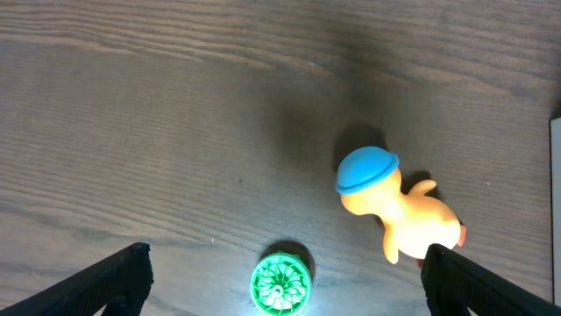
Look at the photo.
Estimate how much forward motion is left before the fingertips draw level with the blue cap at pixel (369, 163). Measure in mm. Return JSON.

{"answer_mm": 120}

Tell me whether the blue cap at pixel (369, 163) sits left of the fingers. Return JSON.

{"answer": false}

